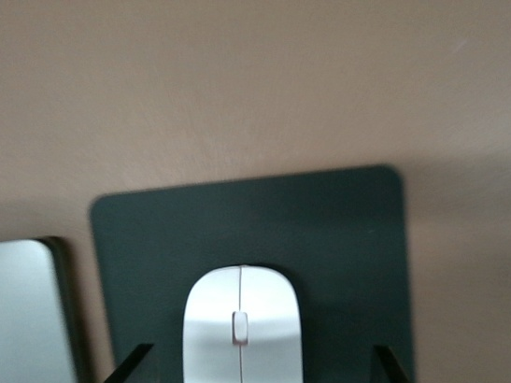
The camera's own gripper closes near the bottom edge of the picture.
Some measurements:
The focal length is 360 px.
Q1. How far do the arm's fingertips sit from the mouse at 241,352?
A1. Roughly 12 mm

